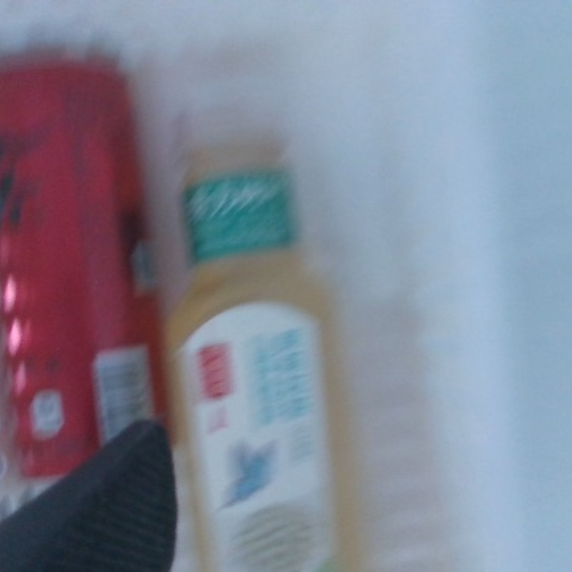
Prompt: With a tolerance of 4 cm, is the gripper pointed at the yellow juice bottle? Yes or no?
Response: No.

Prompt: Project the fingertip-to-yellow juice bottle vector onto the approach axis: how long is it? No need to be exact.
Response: About 10 cm.

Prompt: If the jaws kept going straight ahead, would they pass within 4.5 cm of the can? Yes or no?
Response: No.

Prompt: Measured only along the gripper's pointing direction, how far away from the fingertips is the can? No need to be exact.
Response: About 13 cm.

